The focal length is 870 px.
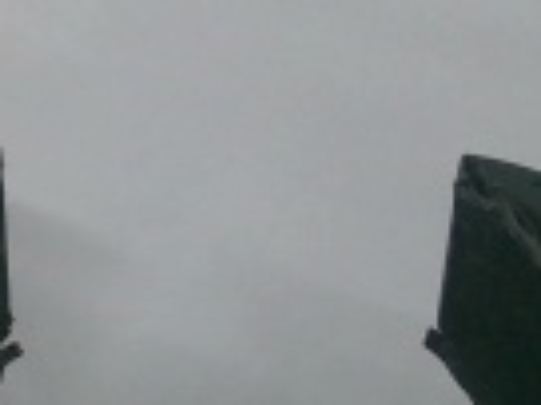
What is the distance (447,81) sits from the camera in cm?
20.2

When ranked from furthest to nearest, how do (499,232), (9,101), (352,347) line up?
(9,101) > (352,347) > (499,232)

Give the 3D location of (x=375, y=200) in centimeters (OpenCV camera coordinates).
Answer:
(2.0, 0.0, 17.4)

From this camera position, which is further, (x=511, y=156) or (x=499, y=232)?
(x=511, y=156)

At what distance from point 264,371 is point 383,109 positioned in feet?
0.239

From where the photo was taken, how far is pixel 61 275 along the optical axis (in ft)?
0.497

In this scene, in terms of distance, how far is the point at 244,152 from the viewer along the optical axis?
17.8 cm

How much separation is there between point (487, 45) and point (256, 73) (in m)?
0.057

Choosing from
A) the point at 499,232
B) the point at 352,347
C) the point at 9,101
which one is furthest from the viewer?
the point at 9,101

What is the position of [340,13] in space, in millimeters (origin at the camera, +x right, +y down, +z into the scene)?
(16, -46, 215)

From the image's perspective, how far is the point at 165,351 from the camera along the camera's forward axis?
0.144 m

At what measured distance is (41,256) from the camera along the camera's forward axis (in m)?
0.154

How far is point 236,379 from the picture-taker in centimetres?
14.3

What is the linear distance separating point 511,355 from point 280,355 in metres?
0.063

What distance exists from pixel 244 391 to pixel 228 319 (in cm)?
1.4

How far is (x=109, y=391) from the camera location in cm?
13.8

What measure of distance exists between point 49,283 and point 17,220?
0.054 ft

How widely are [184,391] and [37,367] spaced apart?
0.024 metres

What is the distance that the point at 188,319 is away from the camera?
0.149m

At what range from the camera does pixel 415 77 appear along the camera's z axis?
7.95 inches

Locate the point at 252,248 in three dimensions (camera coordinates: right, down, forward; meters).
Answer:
(-0.004, 0.008, 0.162)

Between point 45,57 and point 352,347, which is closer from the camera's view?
point 352,347
